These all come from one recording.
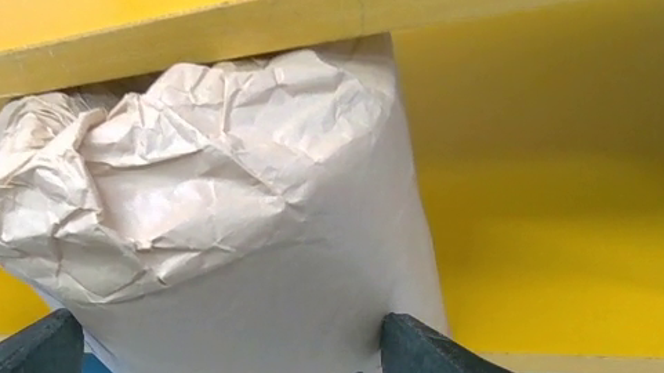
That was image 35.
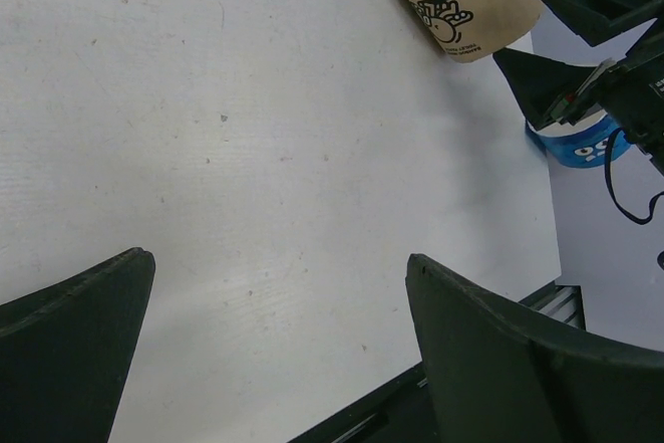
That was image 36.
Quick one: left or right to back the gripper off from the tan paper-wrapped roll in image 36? left
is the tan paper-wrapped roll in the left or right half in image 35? left
